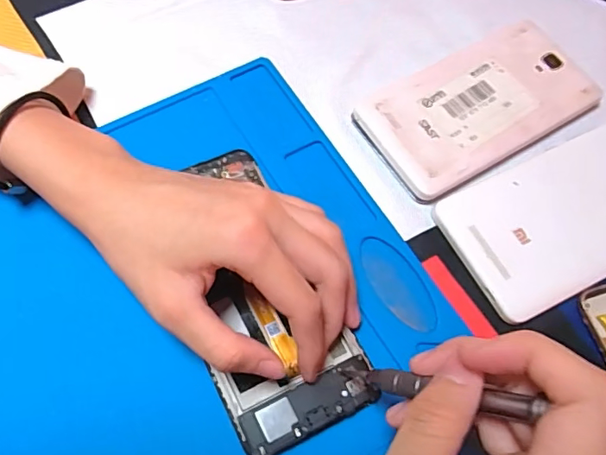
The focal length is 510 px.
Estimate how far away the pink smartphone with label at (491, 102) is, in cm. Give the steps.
Edge pixels: (385, 162), (566, 57)
Physical size ≈ 12.5 cm
Apparent size = √((566 - 385)² + (162 - 57)²) = 209 px
Depth = focal length · physical size / apparent size = 510 · 12.5 / 209 = 30.5 cm
